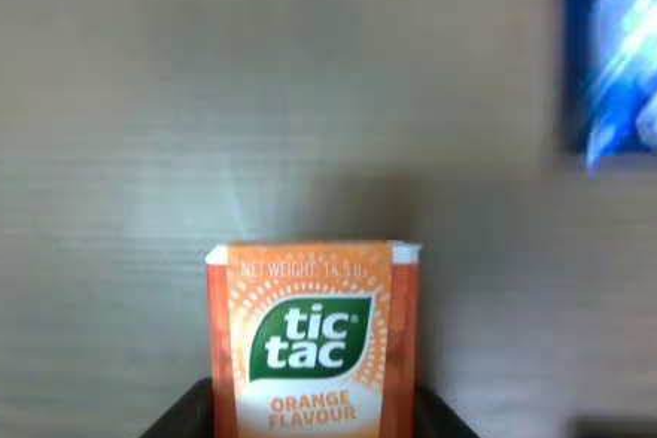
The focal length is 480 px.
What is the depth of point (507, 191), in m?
0.14
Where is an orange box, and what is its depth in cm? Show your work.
Pixel: (312, 301)
Edge pixels: (213, 371), (413, 371)
Apparent size = 413 - 213 = 200 px
True size ≈ 3.5 cm
Depth = focal length · true size / apparent size = 480 · 3.5 / 200 = 8.4 cm
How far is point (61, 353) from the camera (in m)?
0.14
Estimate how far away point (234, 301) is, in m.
0.08
